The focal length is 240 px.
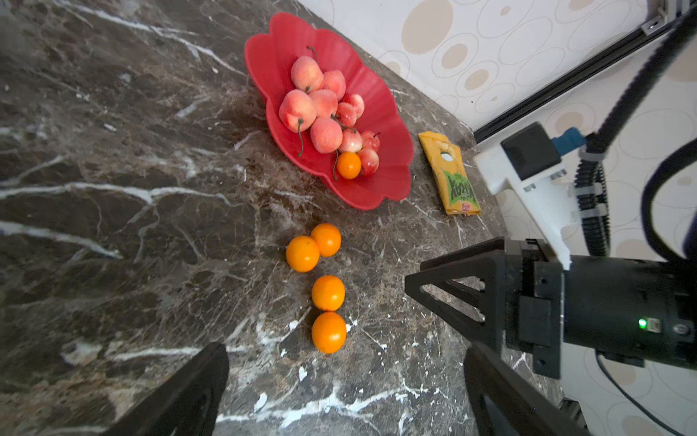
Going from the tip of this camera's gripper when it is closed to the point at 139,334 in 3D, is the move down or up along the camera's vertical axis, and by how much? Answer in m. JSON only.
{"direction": "down", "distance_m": 0.023}

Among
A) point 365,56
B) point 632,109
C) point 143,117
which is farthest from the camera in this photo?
point 365,56

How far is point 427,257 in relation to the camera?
1.314 feet

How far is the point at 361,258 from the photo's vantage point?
31.1 centimetres

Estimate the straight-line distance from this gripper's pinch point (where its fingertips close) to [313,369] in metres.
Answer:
0.158

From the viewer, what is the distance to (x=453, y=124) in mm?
700

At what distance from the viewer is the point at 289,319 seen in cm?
22.9

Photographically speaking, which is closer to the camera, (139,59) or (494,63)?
(139,59)

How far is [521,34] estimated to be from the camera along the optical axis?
1.789ft

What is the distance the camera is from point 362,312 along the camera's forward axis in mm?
284

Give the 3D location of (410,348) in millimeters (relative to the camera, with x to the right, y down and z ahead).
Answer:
(84, 157, 313)

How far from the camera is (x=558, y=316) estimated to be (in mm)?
138

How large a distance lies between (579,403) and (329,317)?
76.5cm

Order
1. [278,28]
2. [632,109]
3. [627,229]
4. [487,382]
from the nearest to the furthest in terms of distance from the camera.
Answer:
[487,382], [632,109], [278,28], [627,229]

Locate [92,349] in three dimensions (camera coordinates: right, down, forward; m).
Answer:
(-0.155, 0.076, 0.149)

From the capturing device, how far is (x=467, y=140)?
0.727 metres

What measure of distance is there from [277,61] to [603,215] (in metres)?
0.333

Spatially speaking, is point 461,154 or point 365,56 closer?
point 365,56

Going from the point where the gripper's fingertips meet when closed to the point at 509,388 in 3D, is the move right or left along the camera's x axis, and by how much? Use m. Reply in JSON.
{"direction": "right", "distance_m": 0.048}

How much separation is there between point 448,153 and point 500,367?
20.68 inches

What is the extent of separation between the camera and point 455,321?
0.186 meters

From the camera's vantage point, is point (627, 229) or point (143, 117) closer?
point (143, 117)

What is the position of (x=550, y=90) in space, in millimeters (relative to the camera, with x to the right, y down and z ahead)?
(573, -332, 681)

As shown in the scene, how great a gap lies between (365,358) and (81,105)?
32.5 cm

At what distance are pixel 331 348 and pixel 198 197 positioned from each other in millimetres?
172

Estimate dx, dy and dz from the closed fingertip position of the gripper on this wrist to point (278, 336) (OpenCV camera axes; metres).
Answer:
(-0.059, 0.049, 0.123)

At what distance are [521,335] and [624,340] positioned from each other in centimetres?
5.4
